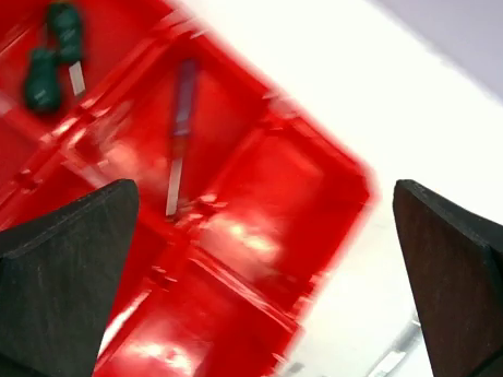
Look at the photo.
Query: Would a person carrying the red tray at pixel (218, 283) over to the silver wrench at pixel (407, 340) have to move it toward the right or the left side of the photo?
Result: Right.
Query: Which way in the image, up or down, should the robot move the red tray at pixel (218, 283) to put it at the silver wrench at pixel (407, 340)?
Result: Down.
